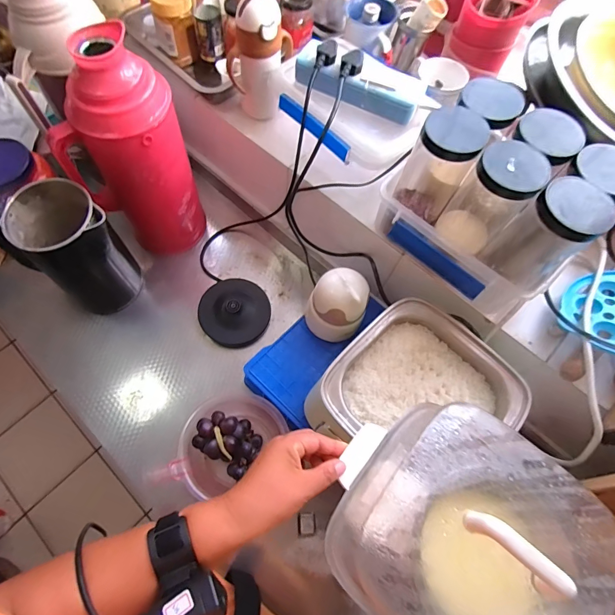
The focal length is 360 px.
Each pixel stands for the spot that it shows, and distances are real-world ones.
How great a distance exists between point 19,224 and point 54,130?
16.5 cm

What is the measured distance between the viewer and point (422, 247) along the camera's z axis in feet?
1.775

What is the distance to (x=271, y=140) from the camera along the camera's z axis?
2.166 ft

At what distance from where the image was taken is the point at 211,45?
68.6 centimetres

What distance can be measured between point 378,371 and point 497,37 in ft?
1.827

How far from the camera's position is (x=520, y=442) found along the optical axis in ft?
1.203

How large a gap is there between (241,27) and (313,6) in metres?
0.230

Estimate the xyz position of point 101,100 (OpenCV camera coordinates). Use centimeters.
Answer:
(-27.6, -27.3, 47.6)

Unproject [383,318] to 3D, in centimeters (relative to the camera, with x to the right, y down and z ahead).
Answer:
(10.5, 1.8, 52.8)

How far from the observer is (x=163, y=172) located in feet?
1.908

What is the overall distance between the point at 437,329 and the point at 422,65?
439mm

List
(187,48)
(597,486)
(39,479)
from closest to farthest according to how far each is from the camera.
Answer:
(597,486) < (187,48) < (39,479)

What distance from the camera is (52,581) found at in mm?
258

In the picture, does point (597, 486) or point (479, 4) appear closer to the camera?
point (597, 486)

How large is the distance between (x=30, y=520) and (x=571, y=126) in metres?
1.698

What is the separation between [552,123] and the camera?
1.523 ft

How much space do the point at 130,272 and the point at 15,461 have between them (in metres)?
1.126

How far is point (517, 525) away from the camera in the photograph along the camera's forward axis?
329 mm

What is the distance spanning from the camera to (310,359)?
61.1 cm

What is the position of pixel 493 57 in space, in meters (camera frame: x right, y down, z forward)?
(0.299, -0.405, 0.656)

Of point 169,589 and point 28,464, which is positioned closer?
point 169,589

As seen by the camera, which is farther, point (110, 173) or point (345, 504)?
point (110, 173)

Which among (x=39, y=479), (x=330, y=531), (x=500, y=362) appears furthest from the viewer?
(x=39, y=479)
